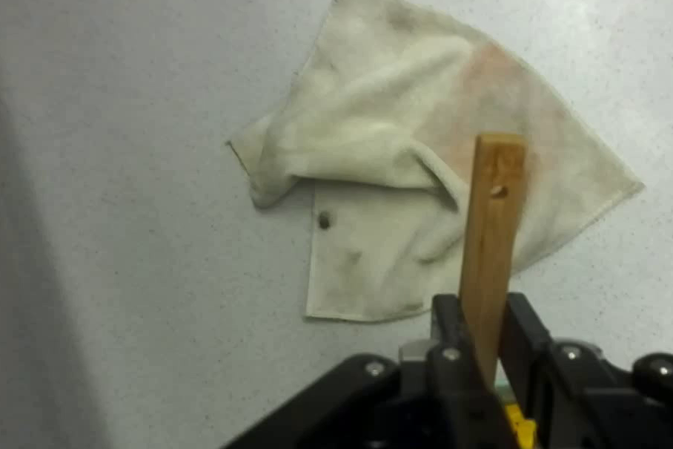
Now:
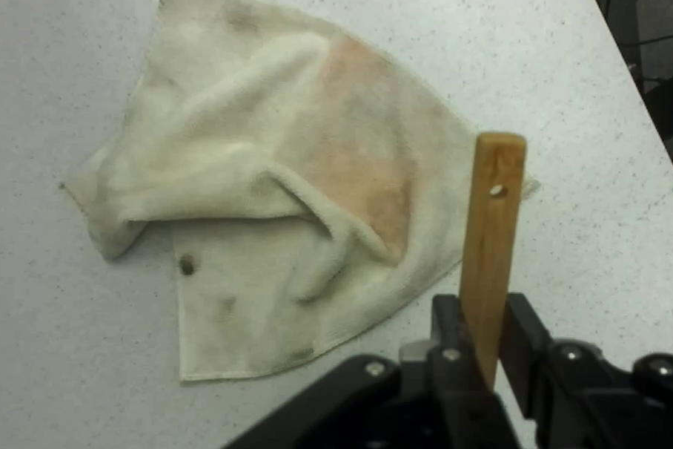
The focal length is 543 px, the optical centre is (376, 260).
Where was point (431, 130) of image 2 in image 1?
[553, 129]
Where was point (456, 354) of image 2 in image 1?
on the gripper
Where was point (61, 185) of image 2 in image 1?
[228, 142]
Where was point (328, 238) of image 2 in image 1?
[453, 211]
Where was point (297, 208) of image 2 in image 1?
[429, 182]
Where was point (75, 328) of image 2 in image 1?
[222, 262]
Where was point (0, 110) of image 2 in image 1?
[186, 75]
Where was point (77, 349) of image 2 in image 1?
[221, 280]
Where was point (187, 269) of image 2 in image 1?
[324, 224]
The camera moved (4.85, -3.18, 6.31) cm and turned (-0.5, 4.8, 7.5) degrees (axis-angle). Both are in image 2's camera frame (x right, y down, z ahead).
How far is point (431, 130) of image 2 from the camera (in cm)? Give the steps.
Same point in image 1: (553, 129)
Lens distortion: small
With the camera's turn undone = (553, 129) rotated by (0.5, -4.8, -7.5) degrees = (486, 108)
Shift in x = 486 − 431 = 55 px
Pixels from centre = 486 − 376 = 110 px
Depth = (focal length × move right − pixels from centre × move ahead) / shift = (543 × 4.85 − 110 × 6.31) / 55 = (2633.55 − 694.1) / 55 = 1939.45 / 55 = 35.3 cm
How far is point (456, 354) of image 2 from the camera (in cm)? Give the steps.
Same point in image 1: it moves with the camera, so can't triangulate
Estimated depth ≈ 12.7 cm
